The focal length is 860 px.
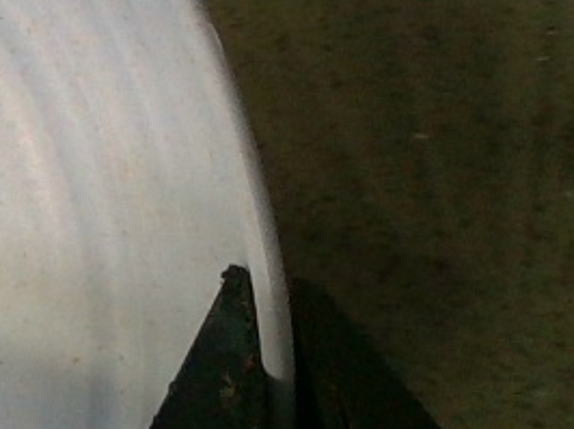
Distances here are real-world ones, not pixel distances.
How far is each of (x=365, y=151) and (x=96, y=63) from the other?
0.153 meters

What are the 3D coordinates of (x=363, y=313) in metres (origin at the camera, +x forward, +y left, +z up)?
(0.244, -0.020, -0.027)

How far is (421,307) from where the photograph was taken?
9.42 inches

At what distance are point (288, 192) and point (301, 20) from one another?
59mm

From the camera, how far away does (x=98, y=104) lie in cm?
11.5

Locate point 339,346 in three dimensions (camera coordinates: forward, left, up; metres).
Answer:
(0.088, -0.005, -0.013)

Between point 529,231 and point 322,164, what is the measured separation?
0.061 meters

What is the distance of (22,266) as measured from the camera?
4.81 inches

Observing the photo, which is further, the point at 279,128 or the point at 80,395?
the point at 279,128

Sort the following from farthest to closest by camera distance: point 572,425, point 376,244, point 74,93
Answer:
point 376,244, point 572,425, point 74,93

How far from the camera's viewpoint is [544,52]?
0.830 ft

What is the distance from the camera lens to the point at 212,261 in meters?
0.108

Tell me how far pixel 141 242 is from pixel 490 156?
154mm

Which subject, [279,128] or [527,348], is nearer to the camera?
[527,348]

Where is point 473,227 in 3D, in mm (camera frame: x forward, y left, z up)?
(243, -50, -3)

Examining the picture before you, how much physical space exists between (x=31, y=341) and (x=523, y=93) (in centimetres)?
17.3

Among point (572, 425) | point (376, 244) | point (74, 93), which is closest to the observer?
point (74, 93)

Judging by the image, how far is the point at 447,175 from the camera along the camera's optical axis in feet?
0.819

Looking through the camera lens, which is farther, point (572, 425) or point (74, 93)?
point (572, 425)

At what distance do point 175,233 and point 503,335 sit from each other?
14.0 centimetres

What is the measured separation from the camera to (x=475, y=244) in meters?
0.241

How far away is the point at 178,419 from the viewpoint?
0.077 m

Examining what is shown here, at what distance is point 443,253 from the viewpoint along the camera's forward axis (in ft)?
0.796
